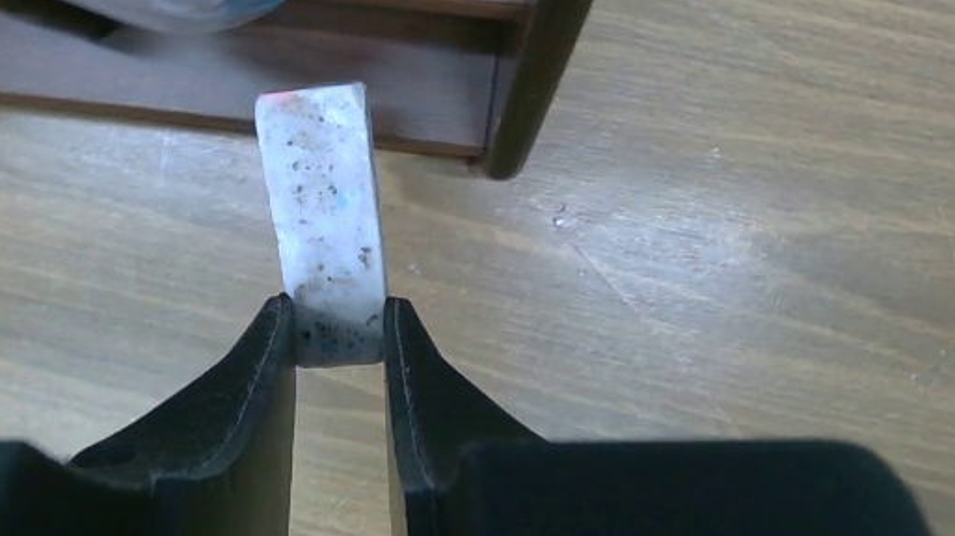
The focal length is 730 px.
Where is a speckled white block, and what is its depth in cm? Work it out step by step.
Location: (315, 131)
Edge pixels: (279, 233), (378, 220)
Apparent span = sqrt((378 - 279)^2 + (233 - 220)^2) = 100 px
Physical span: about 1.9 cm
Distance = focal length * physical span / apparent span = 730 * 1.9 / 100 = 13.9 cm
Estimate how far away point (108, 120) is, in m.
0.22
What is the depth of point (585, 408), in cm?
21.7
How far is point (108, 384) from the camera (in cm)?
22.4
